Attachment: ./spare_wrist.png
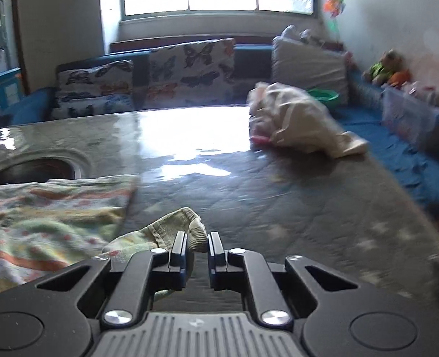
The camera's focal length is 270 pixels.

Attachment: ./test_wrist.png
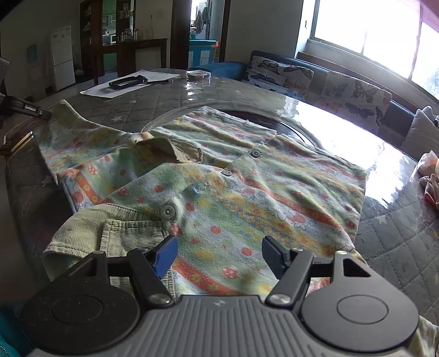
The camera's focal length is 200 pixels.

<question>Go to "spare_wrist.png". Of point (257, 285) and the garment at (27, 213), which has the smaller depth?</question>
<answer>point (257, 285)</answer>
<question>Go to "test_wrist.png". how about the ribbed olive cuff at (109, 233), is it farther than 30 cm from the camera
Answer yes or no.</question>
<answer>No</answer>
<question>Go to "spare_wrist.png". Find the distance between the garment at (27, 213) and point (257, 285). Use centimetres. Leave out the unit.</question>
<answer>32.6</answer>
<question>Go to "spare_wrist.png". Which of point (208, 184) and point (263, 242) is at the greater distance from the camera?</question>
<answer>point (208, 184)</answer>
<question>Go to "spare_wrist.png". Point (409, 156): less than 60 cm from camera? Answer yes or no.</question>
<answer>No</answer>
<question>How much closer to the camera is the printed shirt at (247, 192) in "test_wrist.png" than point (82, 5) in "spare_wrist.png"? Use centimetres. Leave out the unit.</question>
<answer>136.6</answer>
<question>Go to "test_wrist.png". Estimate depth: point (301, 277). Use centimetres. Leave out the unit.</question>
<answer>6.8</answer>
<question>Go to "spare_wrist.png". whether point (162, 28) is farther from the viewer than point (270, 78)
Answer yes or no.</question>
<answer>Yes</answer>
